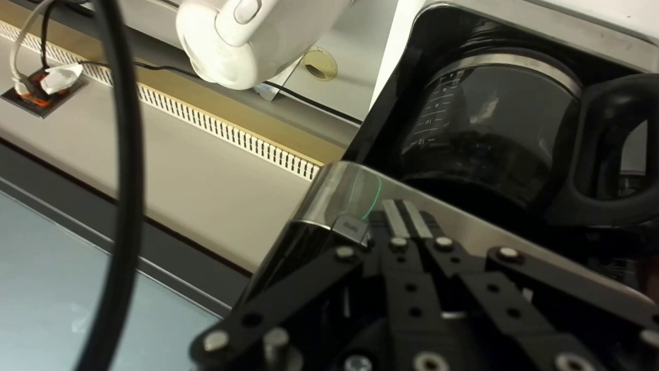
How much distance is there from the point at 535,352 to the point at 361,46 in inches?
22.70

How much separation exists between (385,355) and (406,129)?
0.239 meters

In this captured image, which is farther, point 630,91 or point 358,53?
point 358,53

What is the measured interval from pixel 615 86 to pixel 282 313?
28.9cm

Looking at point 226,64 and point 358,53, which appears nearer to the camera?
point 226,64

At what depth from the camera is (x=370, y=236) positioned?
0.159 metres

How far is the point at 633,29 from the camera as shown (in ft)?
0.910

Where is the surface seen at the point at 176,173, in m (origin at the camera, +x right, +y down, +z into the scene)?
(-0.278, -0.023, 0.685)

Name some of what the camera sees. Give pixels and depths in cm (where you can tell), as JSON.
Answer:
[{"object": "black cable", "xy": [129, 181]}, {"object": "small grey labelled button", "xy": [351, 228], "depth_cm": 18.7}]

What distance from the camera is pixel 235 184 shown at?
68.1cm

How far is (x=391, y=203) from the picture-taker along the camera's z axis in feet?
0.541

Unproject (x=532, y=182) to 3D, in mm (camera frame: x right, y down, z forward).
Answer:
(130, -3, 243)

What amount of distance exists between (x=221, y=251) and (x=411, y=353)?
58.7 centimetres

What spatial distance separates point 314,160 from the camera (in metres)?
0.651

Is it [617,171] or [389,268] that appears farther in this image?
[617,171]

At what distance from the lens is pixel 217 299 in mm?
583

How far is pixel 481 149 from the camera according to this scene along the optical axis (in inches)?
10.15

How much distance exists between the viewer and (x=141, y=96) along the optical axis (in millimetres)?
733
